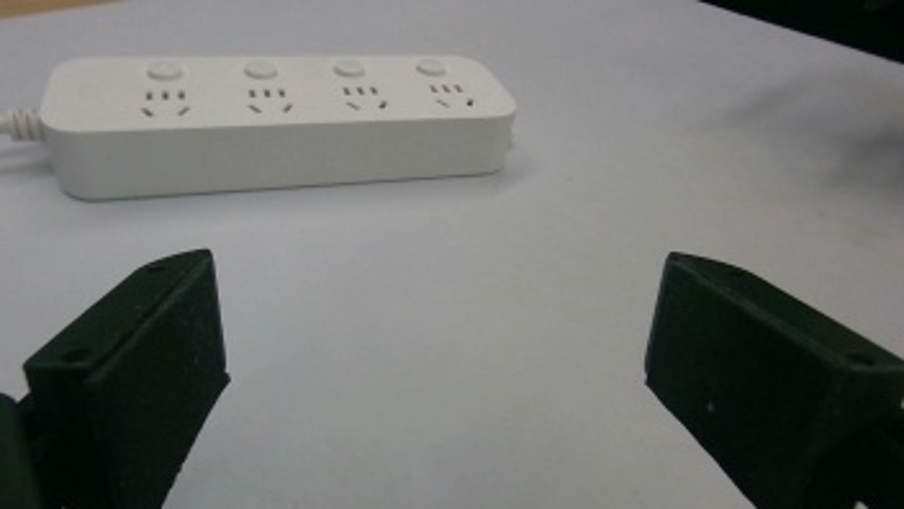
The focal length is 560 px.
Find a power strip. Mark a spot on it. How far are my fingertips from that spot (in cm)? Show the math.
Where the fingertips would meet: at (422, 284), depth ≈ 10.8 cm
Power strip: at (160, 124), depth ≈ 21.8 cm
Ahead = object depth − fingertip depth = 21.8 − 10.8 = 11.0 cm
Right of the fingertips ≈ -9.8 cm
Down from the fingertips ≈ -6.8 cm
Distance = √(ahead² + right² + down²) = √(11.0² + (-9.8)² + (-6.8)²) = 16.2 cm
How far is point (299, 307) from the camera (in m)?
0.20
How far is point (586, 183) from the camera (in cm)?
28.2
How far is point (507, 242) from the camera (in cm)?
24.0
